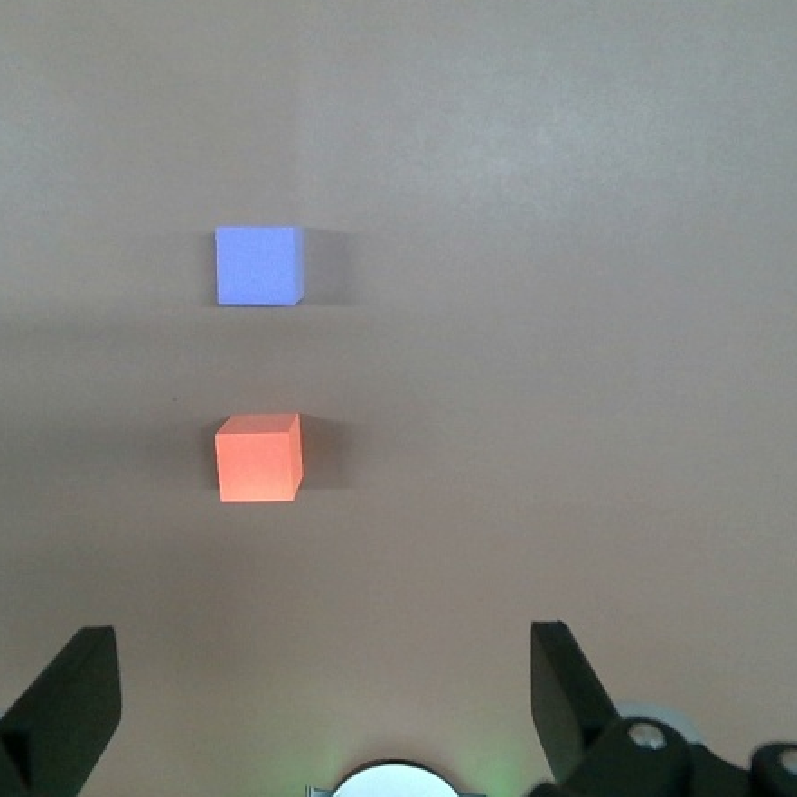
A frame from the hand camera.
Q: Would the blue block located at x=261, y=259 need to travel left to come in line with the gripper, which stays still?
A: no
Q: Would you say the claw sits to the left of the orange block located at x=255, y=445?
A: no
